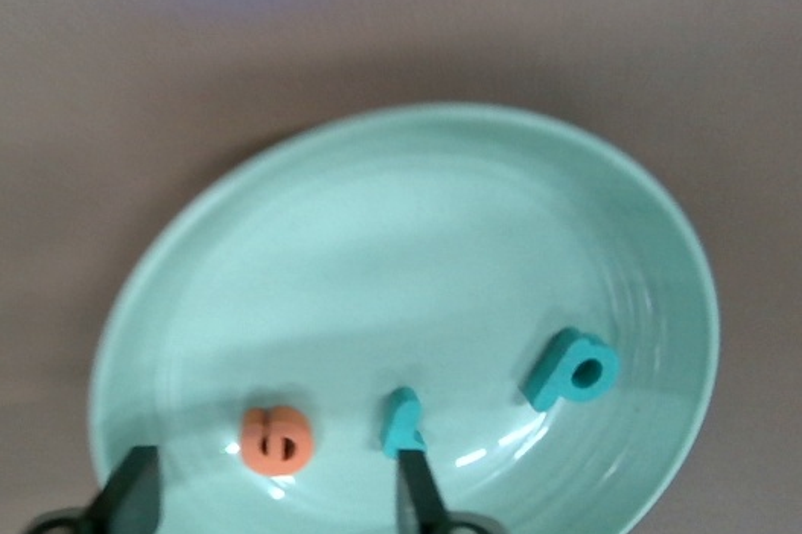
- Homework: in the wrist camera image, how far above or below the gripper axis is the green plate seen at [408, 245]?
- up 2.4 inches
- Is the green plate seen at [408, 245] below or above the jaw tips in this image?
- above
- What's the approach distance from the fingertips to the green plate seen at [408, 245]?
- roughly 1.1 inches
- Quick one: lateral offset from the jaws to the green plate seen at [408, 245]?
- right 1.5 inches
